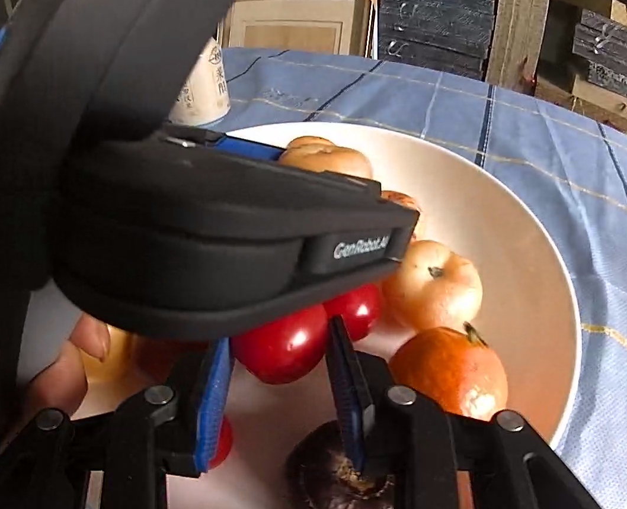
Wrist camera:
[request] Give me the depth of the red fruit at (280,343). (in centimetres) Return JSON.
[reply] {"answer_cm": 10.4}
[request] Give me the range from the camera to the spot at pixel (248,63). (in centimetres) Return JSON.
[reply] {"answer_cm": 47.7}
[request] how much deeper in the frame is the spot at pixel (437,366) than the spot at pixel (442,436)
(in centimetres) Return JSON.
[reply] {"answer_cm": 3.9}
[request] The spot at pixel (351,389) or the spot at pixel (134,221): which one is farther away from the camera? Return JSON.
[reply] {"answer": "spot at pixel (351,389)"}
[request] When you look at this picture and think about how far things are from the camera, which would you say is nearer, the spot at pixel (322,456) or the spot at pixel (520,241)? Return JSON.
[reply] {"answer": "spot at pixel (322,456)"}
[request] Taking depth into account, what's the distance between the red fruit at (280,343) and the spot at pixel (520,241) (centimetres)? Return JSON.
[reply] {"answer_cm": 13.9}
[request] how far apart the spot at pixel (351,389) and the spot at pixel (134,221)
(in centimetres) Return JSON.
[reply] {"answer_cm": 6.6}
